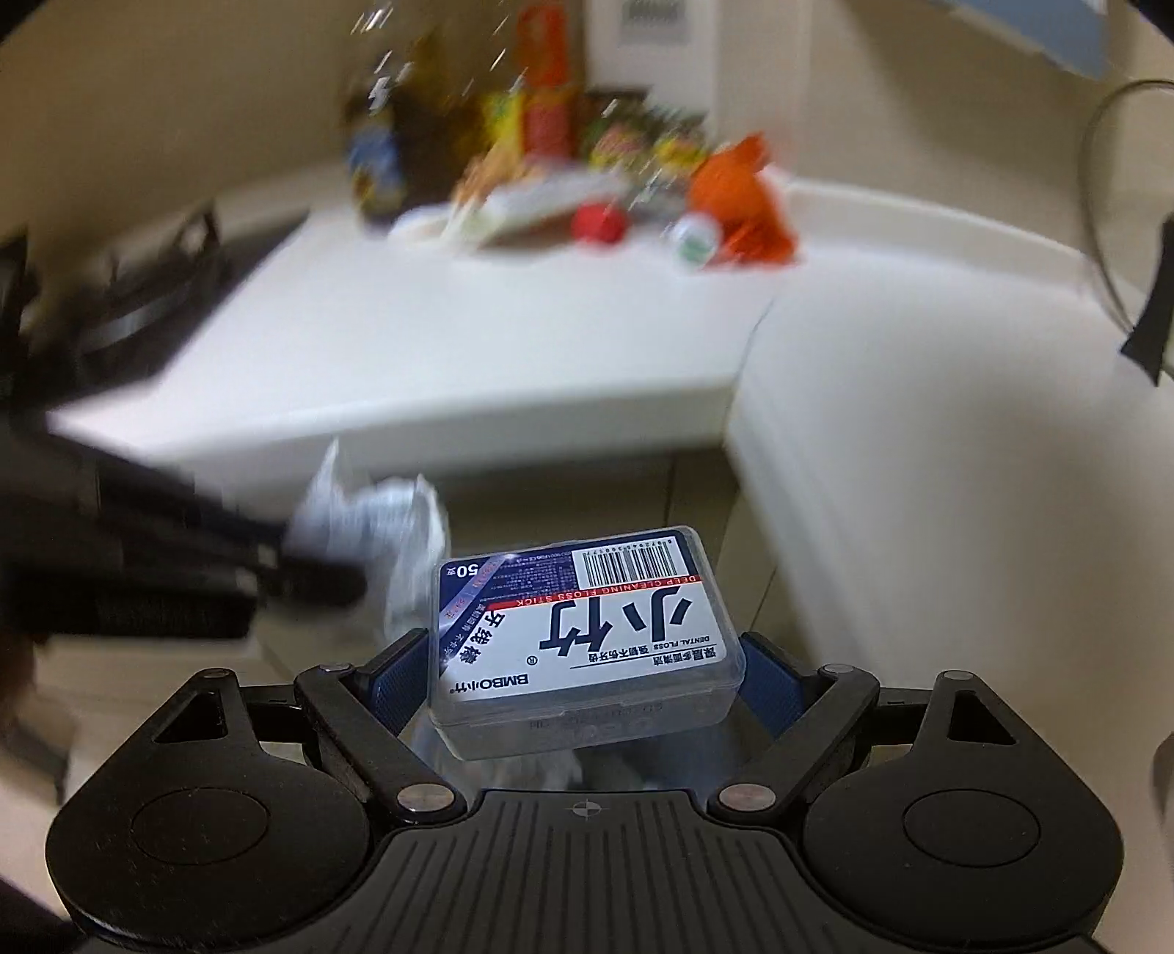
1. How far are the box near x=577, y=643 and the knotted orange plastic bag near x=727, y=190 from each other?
13.6 inches.
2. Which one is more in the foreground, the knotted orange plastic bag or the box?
The box.
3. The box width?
2.8 inches.
